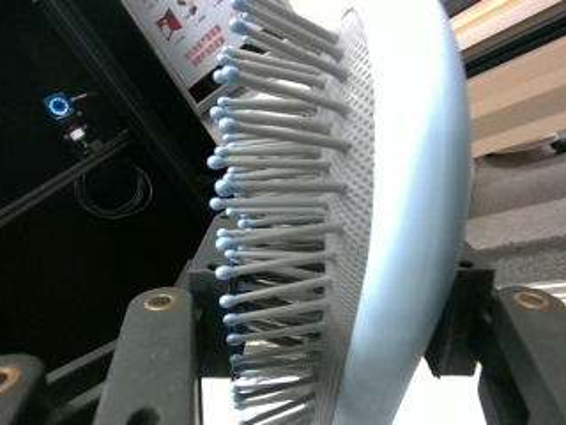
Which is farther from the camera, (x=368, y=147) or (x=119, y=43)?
(x=119, y=43)

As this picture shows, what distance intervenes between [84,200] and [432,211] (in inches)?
56.76

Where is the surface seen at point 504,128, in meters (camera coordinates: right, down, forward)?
(0.693, -0.262, 1.180)

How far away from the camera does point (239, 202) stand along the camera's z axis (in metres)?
0.087

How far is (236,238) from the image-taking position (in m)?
0.085

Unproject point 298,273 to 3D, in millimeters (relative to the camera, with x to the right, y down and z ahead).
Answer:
(3, 13, 84)

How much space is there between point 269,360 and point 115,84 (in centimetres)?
140.1

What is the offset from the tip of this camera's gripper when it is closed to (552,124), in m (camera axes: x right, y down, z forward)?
(0.792, -0.267, 1.007)

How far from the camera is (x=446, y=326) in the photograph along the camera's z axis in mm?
81

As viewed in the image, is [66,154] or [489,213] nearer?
[66,154]

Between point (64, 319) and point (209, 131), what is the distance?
2.891 ft

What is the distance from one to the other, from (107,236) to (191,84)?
651 mm

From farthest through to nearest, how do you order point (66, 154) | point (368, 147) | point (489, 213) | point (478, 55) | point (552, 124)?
point (489, 213)
point (66, 154)
point (552, 124)
point (478, 55)
point (368, 147)

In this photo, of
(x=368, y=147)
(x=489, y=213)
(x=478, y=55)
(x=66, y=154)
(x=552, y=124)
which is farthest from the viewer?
(x=489, y=213)

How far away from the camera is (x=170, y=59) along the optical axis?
1445 mm

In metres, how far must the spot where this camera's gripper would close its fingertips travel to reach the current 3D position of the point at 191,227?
1.511

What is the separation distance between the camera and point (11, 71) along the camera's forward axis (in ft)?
3.829

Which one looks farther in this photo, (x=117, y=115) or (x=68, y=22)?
(x=117, y=115)

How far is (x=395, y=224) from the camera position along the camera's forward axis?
0.203ft

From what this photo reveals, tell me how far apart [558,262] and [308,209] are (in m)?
1.341

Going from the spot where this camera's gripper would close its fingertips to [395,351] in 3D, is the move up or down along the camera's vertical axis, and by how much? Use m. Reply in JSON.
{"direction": "down", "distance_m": 0.019}

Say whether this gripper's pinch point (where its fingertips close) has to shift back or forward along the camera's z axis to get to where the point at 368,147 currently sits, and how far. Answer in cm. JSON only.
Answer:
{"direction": "back", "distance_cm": 4.3}

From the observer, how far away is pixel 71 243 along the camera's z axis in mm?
1284

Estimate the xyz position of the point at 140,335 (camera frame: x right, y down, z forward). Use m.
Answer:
(-0.025, 0.021, 0.067)

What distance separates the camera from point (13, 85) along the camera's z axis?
3.845 feet

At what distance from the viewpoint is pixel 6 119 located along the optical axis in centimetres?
115.8

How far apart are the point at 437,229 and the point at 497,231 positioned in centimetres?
153.2
